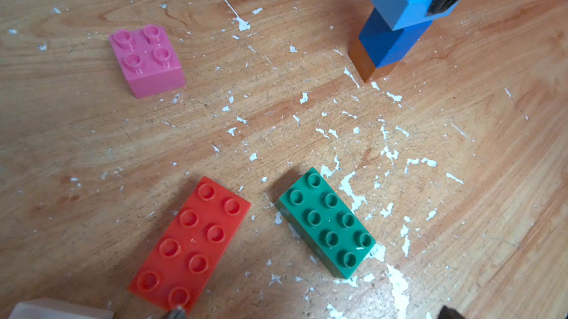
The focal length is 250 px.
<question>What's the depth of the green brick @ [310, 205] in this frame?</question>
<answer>16.1 centimeters</answer>
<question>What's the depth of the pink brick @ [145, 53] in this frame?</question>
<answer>15.6 centimeters</answer>
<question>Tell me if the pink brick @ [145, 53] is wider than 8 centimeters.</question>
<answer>no</answer>
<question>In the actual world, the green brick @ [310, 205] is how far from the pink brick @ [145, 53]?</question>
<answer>13.5 centimeters</answer>
